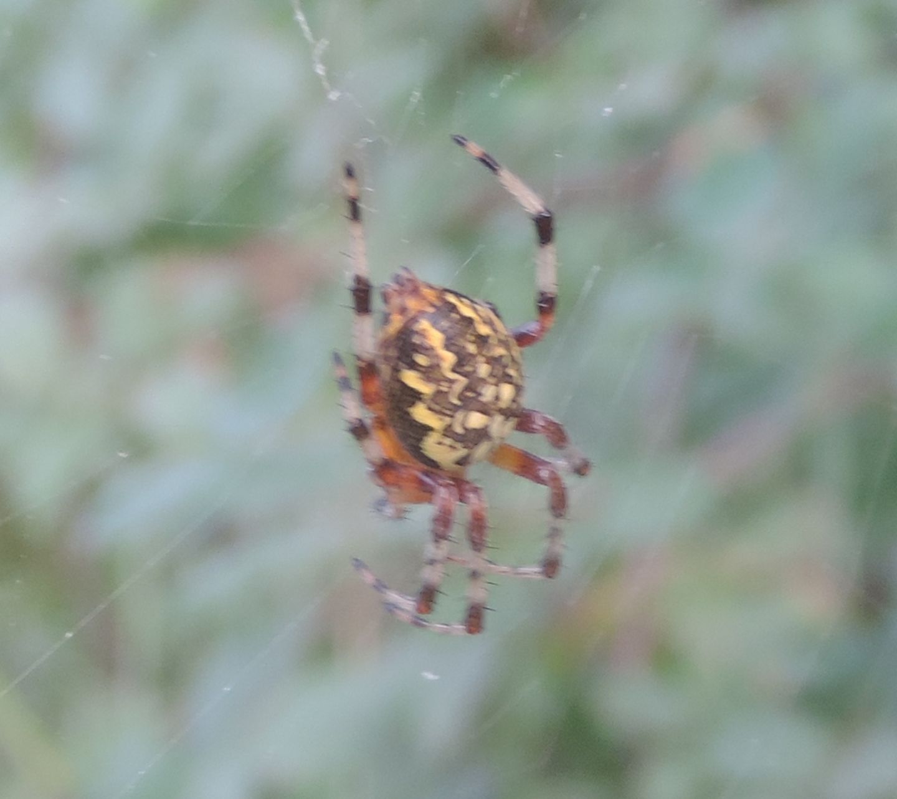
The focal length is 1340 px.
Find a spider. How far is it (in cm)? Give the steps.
Position in the image: (448, 408)
Endpoints: (456, 136), (460, 634)
Apparent size = √((460 − 456)² + (634 − 136)²) = 498 px
Physical size ≈ 3.7 cm
Depth = focal length × physical size ÷ apparent size = 1340 × 3.7 ÷ 498 = 10.0 cm
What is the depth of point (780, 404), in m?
0.109
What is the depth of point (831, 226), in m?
0.102
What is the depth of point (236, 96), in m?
0.102
